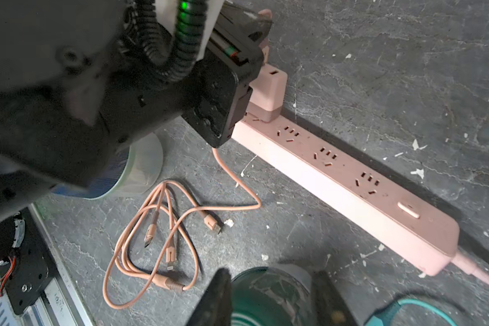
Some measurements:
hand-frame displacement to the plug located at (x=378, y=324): 8.6 cm to the right; 15.8 cm down; 7.6 cm forward
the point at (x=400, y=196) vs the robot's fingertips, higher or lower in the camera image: higher
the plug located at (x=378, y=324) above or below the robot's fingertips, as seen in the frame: below
